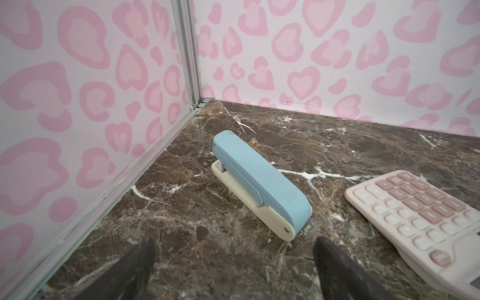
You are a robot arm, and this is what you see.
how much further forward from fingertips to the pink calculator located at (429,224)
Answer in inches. 2.6
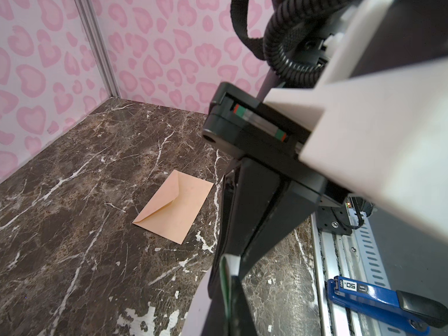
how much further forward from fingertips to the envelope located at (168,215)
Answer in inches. 11.0
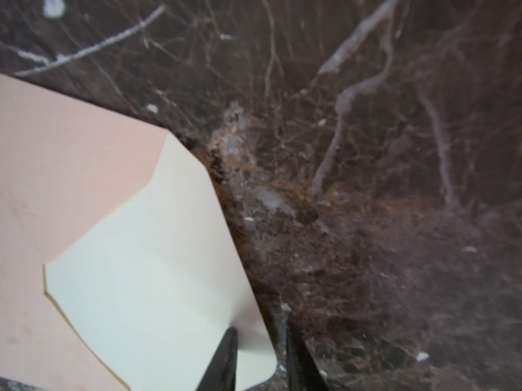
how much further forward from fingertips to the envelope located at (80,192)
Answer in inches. 0.7
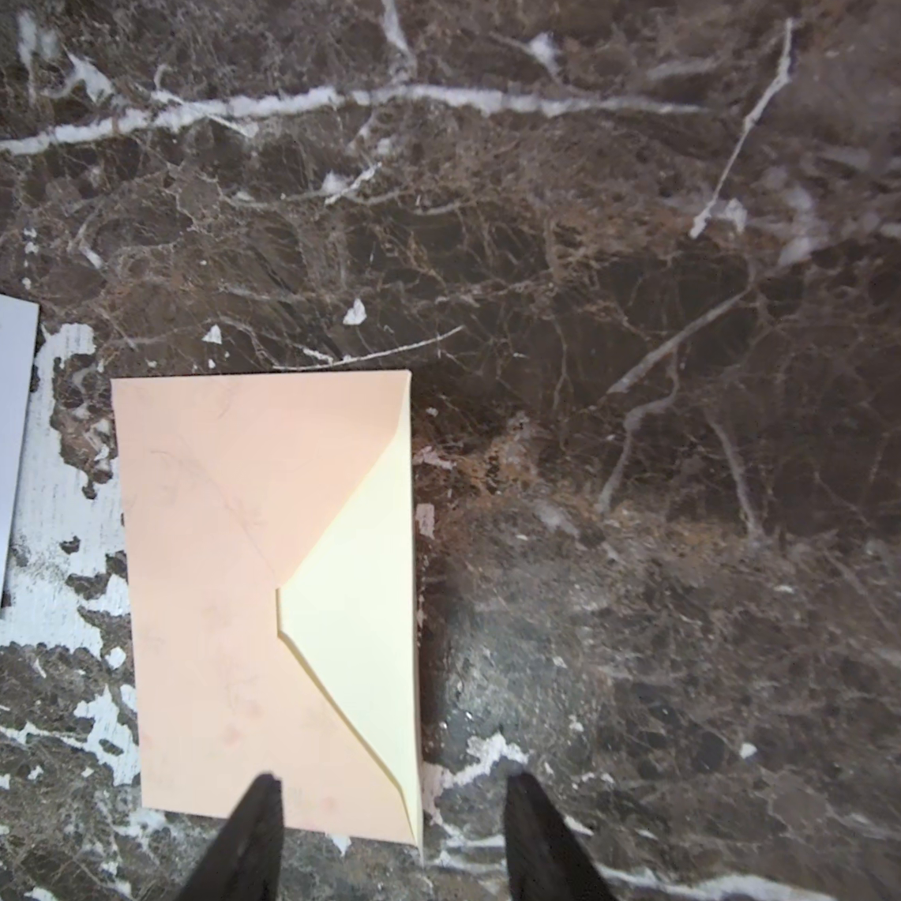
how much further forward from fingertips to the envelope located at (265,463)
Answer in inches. 4.2
